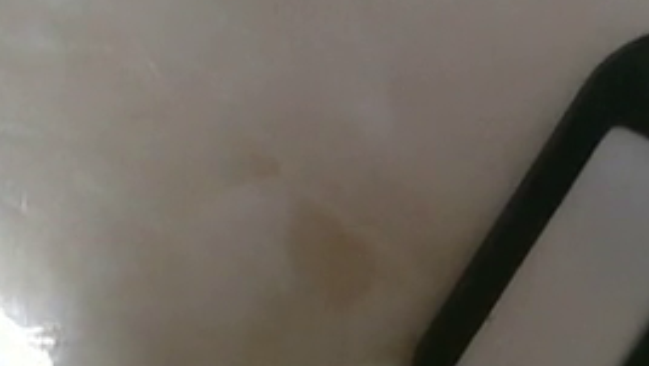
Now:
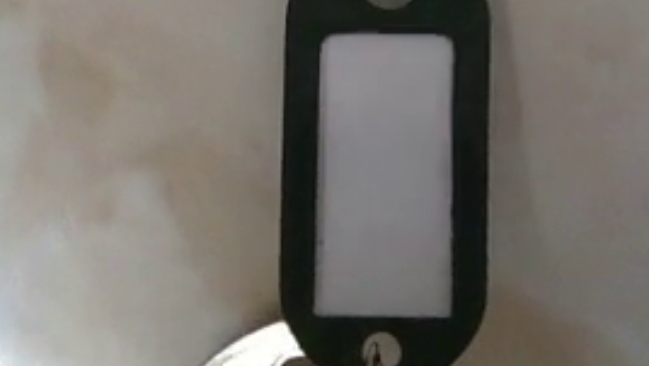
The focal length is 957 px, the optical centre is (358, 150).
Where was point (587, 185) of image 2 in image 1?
out of view
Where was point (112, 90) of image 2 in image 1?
[370, 272]
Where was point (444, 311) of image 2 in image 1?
moved
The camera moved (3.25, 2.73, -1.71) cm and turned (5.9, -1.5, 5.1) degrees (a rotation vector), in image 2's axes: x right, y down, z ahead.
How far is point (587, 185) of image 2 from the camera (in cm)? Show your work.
Match in image 1: out of view, so can't triangulate
Depth by eye: about 10.9 cm
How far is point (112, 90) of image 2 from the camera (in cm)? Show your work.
Match in image 1: (370, 272)
Lens distortion: small
Corrected for the turn = (370, 272) rotated by (-5.9, 1.5, -5.1) degrees = (411, 371)
Parallax in x = 411 - 112 = 299 px
Pixels from centre = 411 - 358 = 53 px
Depth = (focal length * move right - pixels from centre * move ahead) / parallax = (957 * 3.25 - 53 * (-1.71)) / 299 = (3110.25 - (-90.63)) / 299 = 3200.88 / 299 = 10.7 cm
